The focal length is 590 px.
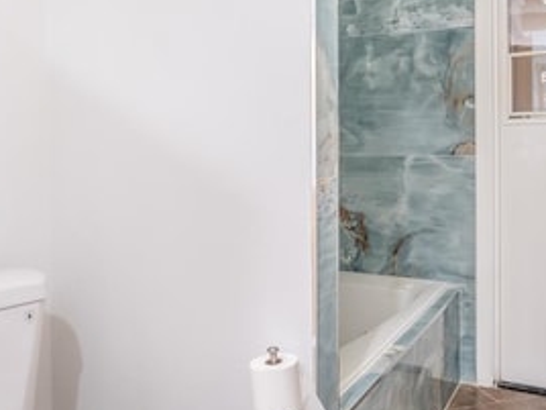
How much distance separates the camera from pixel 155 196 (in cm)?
156

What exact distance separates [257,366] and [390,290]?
146 cm

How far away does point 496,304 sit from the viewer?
8.63 feet

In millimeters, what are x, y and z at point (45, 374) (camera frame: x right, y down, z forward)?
(-653, 482, 1780)

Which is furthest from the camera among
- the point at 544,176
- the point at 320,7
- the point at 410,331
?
the point at 544,176

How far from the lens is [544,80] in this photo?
97.6 inches

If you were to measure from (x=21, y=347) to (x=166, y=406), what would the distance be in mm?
401

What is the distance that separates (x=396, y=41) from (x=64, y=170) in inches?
65.6

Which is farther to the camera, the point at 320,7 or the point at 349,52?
the point at 349,52

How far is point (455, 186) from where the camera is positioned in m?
2.63

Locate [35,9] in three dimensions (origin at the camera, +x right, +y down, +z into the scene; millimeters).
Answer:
(-673, -561, 1657)

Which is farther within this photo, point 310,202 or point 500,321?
point 500,321

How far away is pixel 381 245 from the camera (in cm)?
284

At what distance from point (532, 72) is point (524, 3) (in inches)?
12.3

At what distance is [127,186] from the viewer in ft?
5.27

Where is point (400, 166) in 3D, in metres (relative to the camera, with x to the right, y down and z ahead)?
(0.61, -0.19, 2.75)

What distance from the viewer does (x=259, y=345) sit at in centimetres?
144

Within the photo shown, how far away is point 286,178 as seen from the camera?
4.50 feet

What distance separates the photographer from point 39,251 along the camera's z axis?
1.73 meters

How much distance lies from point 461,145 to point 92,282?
5.59 ft

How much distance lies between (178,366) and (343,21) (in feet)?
6.20

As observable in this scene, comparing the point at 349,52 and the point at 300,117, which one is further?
the point at 349,52

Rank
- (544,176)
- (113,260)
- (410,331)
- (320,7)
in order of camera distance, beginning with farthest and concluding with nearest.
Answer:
(544,176), (410,331), (113,260), (320,7)
